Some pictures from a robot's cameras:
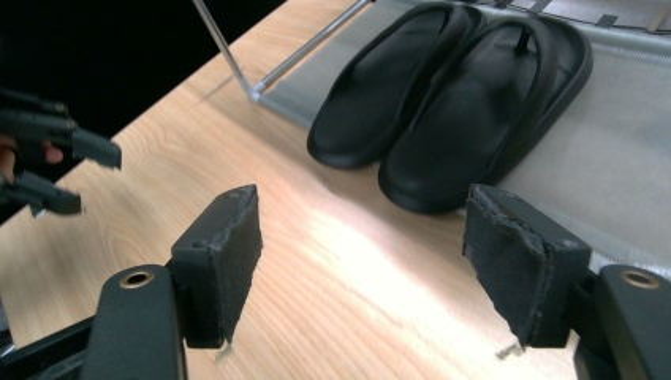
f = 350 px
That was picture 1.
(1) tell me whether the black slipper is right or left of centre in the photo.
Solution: right
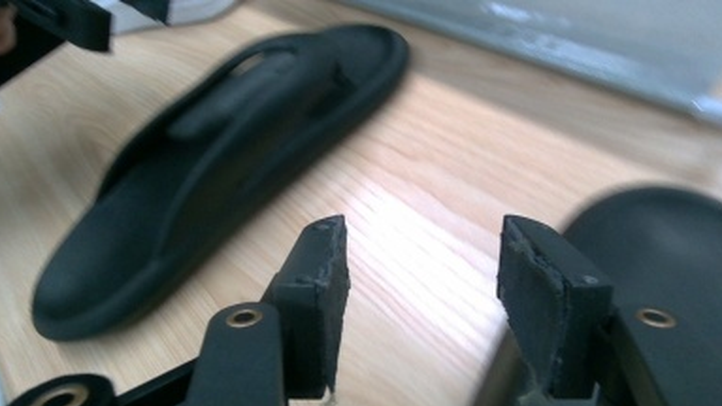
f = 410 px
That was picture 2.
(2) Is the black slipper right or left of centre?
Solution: left
